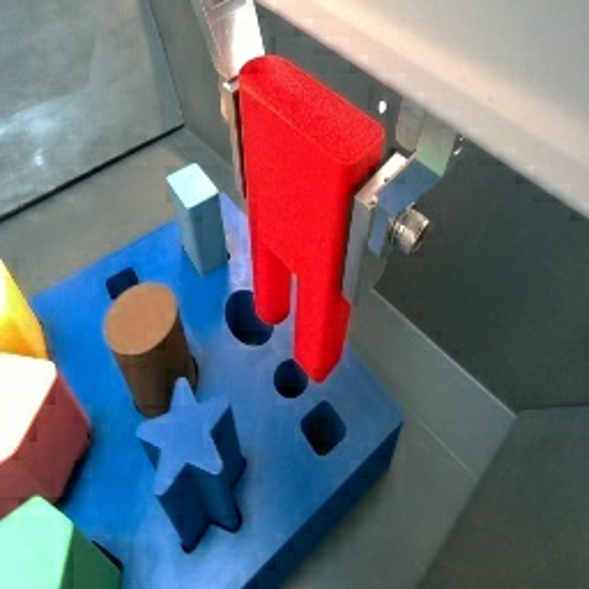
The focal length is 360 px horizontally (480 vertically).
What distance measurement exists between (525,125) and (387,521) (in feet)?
0.710

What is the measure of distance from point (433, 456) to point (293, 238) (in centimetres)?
18.8

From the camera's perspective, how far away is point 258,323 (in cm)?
29.2

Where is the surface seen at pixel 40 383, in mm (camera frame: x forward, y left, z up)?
(177, 123, -33)

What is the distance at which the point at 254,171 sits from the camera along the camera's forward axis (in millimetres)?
133

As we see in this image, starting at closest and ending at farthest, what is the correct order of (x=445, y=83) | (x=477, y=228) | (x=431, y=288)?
1. (x=445, y=83)
2. (x=477, y=228)
3. (x=431, y=288)

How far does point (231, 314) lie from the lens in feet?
0.922

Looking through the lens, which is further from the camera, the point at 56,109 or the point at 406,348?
the point at 56,109

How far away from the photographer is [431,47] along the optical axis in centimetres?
7.0

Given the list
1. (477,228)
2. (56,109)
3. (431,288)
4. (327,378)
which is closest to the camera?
(327,378)

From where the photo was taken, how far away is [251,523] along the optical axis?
188 millimetres

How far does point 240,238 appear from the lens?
311 millimetres

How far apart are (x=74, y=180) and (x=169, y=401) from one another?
35.3 centimetres

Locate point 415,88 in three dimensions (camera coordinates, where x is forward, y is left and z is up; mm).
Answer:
(76, -27, 33)

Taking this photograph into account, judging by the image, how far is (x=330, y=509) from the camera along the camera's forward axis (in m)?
0.205

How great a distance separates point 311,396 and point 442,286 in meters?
0.138

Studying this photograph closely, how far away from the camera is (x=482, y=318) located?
271 mm

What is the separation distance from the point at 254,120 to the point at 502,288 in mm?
217

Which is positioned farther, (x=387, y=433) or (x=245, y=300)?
(x=245, y=300)

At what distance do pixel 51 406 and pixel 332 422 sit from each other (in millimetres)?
156

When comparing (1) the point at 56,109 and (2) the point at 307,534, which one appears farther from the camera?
(1) the point at 56,109

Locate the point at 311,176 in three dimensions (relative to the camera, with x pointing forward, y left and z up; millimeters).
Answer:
(110, -7, 27)

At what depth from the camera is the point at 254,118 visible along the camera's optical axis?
0.120 meters
